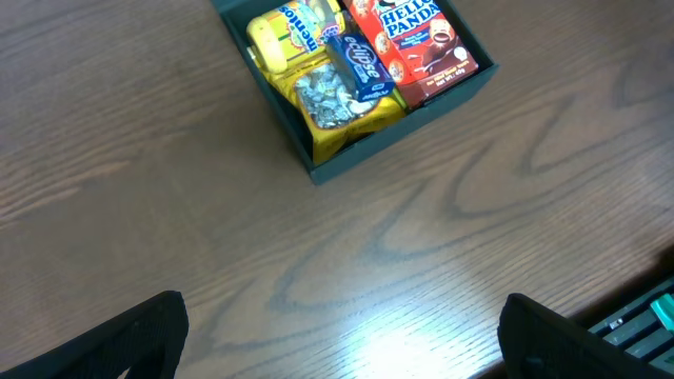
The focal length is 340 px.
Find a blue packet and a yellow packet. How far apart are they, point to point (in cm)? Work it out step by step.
Blue packet: at (361, 68), depth ≈ 33.2 cm
Yellow packet: at (342, 119), depth ≈ 34.4 cm
Difference in the image plane ≈ 5.0 cm
Depth difference = 34.4 − 33.2 = 1.2 cm
Distance = √(difference in the image plane² + depth difference²) = √(5.0² + 1.2²) = 5.1 cm
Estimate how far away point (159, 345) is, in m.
0.08
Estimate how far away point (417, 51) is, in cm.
31.4
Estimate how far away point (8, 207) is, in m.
0.38
